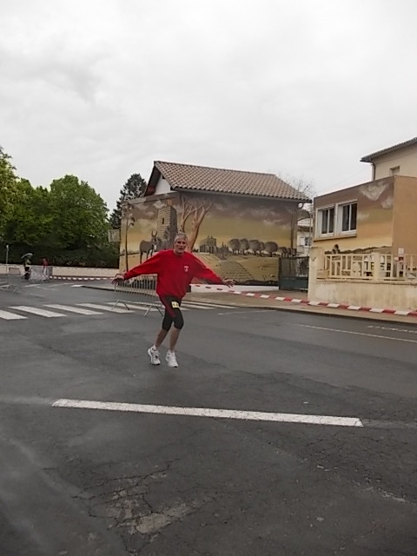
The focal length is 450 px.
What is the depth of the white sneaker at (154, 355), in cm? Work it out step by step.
Edges: (151, 346), (157, 365)
Real size across the line of sight ≈ 26.1 cm
Apparent size = √((157 − 151)² + (365 − 346)²) = 20 px
Distance from the camera = focal length × real size ÷ apparent size = 450 × 26.1 ÷ 20 = 587.2 cm
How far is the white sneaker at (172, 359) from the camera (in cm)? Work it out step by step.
Edges: (168, 350), (173, 368)
Real size across the line of sight ≈ 23.2 cm
Apparent size = √((173 − 168)² + (368 − 350)²) = 19 px
Distance from the camera = focal length × real size ÷ apparent size = 450 × 23.2 ÷ 19 = 549.5 cm
